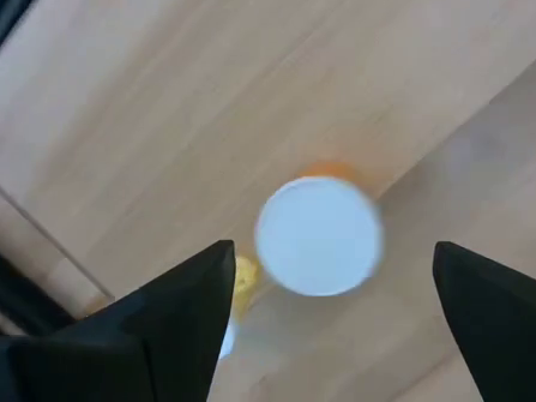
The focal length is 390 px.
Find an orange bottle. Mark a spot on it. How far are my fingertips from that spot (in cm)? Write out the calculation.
Where the fingertips would meet: pixel (336, 257), depth ≈ 11.0 cm
Orange bottle: pixel (318, 235), depth ≈ 14.3 cm
Forward = object depth - fingertip depth = 14.3 - 11.0 = 3.3 cm
Right of the fingertips ≈ -0.4 cm
Down from the fingertips ≈ -0.2 cm
Straight-line distance = sqrt(forward^2 + right^2 + down^2) = sqrt(3.3^2 + (-0.4)^2 + (-0.2)^2) = 3.3 cm
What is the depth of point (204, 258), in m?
0.09
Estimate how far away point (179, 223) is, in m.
0.22
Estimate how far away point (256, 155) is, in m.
0.20
